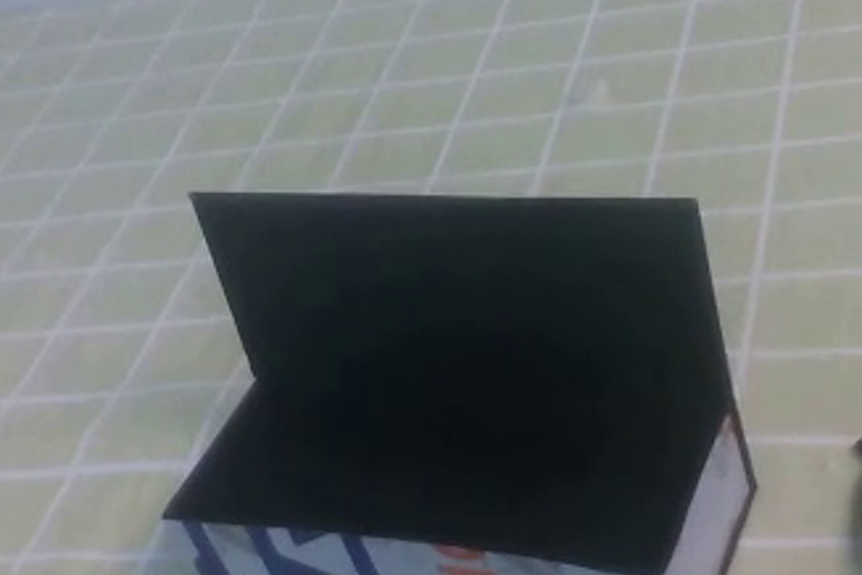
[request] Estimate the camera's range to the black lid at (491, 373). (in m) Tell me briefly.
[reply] Seen from the camera, the black lid at (491, 373) lies at a depth of 0.468 m.
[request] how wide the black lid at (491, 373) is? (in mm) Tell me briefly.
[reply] The black lid at (491, 373) is approximately 99 mm in width.
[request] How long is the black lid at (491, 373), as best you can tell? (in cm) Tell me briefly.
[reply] The length of the black lid at (491, 373) is about 15.2 cm.
